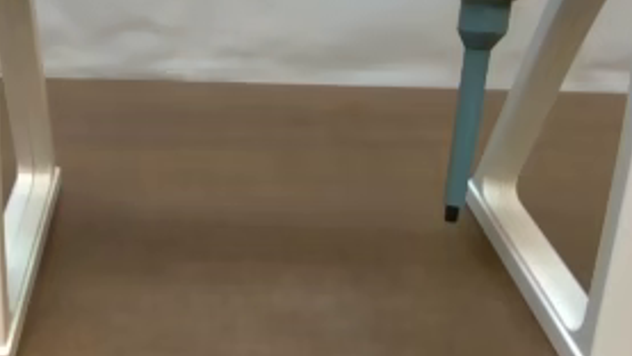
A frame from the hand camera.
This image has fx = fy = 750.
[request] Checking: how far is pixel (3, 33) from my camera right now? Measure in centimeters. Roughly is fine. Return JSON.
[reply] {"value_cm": 37}
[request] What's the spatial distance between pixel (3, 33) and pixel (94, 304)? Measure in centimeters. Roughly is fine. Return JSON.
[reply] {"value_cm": 15}
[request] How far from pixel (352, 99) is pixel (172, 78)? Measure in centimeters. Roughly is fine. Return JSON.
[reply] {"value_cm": 15}
